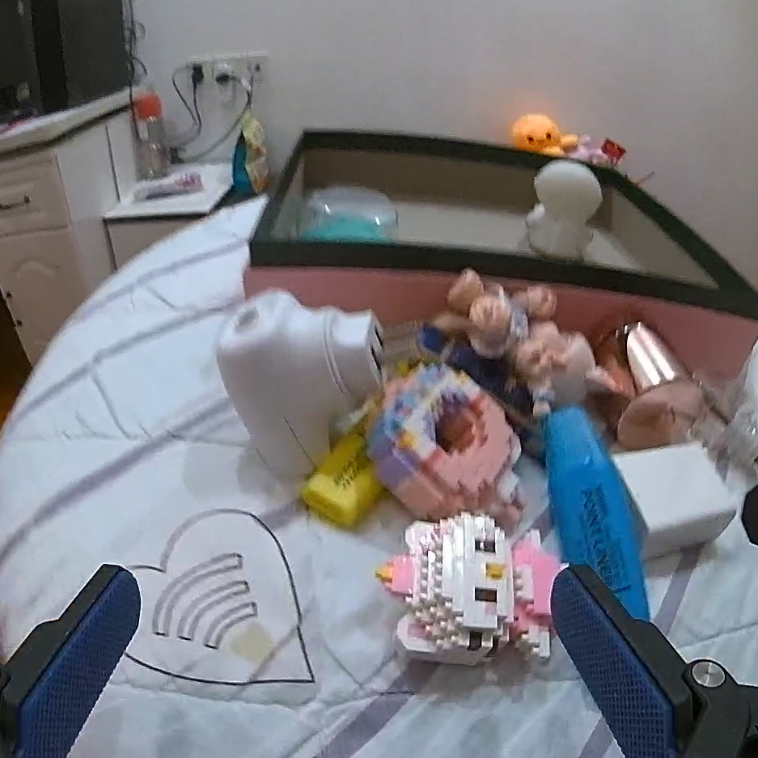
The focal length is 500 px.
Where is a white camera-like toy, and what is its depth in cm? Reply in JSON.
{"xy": [296, 369], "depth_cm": 16.3}
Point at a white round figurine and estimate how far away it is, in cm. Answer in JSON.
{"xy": [570, 193], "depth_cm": 28.9}
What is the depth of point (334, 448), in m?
0.181
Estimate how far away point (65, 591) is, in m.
0.142
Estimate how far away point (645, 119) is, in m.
1.099
